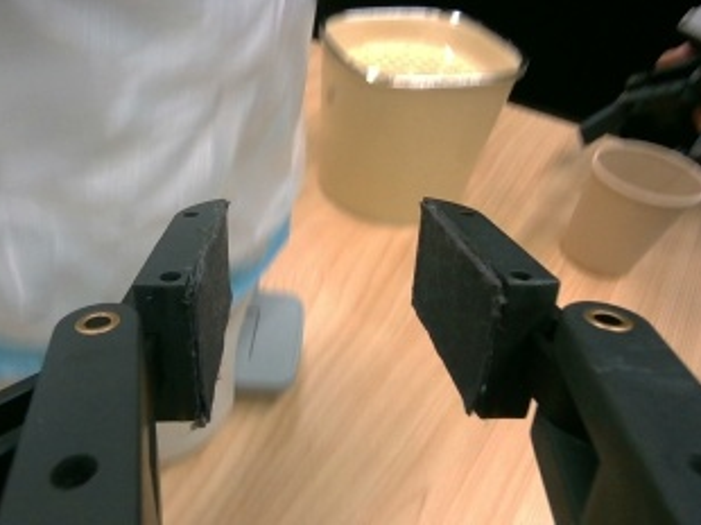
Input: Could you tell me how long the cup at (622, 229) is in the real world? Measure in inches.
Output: 3.9 in
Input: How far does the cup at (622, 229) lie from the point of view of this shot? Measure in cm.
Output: 34.7 cm
